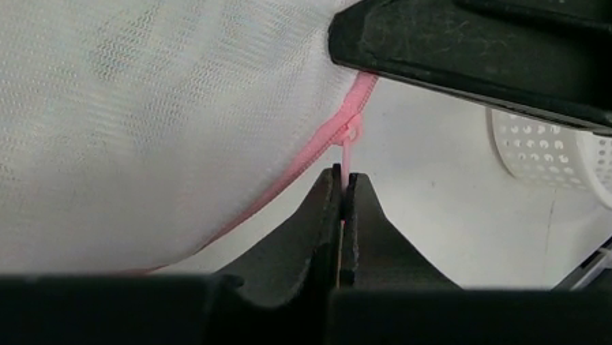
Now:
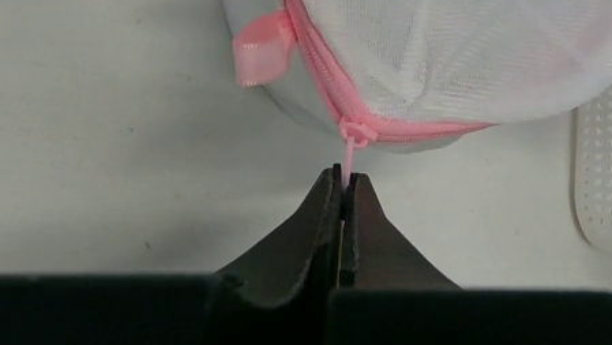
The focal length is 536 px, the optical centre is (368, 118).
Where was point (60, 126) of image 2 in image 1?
out of view
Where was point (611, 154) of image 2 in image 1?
hidden
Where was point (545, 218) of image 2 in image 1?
[465, 163]
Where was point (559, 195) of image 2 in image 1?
[477, 136]
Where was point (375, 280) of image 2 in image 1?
on the gripper
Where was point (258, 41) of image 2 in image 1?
out of view
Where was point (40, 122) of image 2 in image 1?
out of view
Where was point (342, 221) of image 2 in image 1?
on the gripper
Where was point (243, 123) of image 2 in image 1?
hidden
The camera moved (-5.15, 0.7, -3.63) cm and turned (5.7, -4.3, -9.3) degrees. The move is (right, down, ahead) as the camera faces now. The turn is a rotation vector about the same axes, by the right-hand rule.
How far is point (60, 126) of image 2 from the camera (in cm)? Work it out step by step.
In image 1: out of view, so can't triangulate
Depth by eye ≈ 21.1 cm
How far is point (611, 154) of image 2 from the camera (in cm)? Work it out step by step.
In image 1: hidden, so can't triangulate
Depth by eye ≈ 44.8 cm
